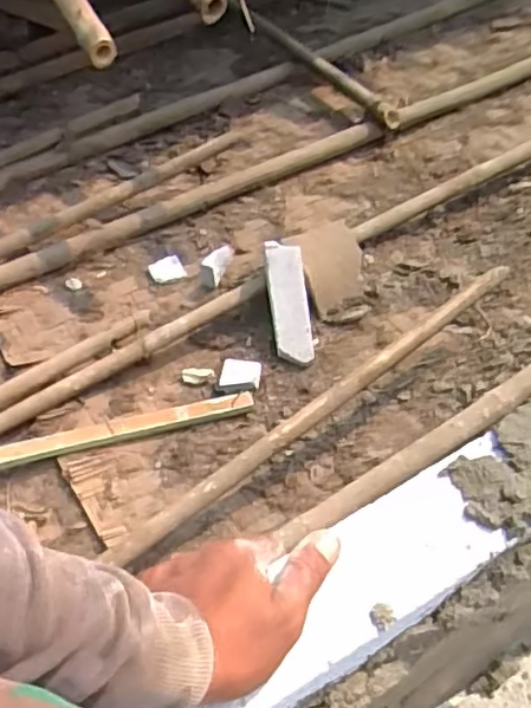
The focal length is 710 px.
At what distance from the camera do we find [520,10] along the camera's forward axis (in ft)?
8.295

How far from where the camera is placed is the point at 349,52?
2.336 meters

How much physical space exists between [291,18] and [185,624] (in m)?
2.467

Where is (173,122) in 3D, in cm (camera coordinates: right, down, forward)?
(-27.0, -67.5, 207.7)

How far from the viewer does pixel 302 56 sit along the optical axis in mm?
2186

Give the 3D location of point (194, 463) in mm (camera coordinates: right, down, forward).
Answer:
(-136, 210, 1347)

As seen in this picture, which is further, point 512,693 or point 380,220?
point 380,220

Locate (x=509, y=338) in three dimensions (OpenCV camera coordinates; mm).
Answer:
(506, -32, 1500)

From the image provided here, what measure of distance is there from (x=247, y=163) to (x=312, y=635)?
1.692m

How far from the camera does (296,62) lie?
2200 mm

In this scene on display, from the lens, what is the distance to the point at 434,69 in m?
2.270

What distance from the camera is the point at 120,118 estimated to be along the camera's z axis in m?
2.035

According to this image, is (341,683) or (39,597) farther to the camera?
(341,683)

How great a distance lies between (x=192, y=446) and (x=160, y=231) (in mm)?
630

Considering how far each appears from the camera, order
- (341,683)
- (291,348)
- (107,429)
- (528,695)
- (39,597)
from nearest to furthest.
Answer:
(39,597) → (341,683) → (528,695) → (107,429) → (291,348)

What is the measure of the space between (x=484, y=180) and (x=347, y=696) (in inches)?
62.42

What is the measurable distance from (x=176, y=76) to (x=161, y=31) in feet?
0.752

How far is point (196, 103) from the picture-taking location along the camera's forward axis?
2.114 metres

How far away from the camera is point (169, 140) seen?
208.2 cm

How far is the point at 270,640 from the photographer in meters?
0.402

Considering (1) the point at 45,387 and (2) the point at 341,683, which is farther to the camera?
(1) the point at 45,387

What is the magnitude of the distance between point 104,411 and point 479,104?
1.446 m

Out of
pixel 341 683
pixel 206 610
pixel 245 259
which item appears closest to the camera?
pixel 206 610
